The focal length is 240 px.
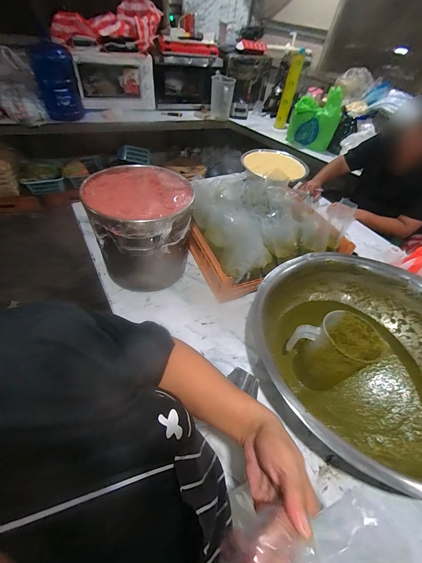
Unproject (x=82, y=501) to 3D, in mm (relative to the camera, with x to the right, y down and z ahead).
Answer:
(-85, 145, 161)

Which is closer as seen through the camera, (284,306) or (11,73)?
(284,306)

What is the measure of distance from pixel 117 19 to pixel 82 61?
17.41 inches

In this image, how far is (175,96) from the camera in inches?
83.67

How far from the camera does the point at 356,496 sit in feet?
1.721

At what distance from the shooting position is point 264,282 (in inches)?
26.79

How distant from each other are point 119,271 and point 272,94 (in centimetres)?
236.4

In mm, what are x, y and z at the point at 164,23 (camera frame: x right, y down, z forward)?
(-367, -2030, 1926)

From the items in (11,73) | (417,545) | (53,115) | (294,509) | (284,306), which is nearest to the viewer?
(294,509)

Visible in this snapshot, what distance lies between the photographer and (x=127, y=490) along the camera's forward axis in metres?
0.188

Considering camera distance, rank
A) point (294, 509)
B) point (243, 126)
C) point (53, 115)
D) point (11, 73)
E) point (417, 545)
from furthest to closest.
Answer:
point (243, 126), point (53, 115), point (11, 73), point (417, 545), point (294, 509)

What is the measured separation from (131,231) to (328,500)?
746mm

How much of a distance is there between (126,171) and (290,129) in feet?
6.023

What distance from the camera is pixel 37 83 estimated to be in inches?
59.26

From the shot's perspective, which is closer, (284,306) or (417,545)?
(417,545)

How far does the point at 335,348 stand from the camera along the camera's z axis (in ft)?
1.692

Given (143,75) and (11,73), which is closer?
(11,73)

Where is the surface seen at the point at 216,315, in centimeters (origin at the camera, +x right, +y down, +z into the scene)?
(1.8, 10.8, 78.2)

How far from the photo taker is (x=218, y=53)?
2010 mm

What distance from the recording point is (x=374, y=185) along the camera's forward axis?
142.9 centimetres

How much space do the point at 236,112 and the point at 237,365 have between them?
2300 millimetres

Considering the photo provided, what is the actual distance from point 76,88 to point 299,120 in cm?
167.0

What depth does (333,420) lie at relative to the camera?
596 mm
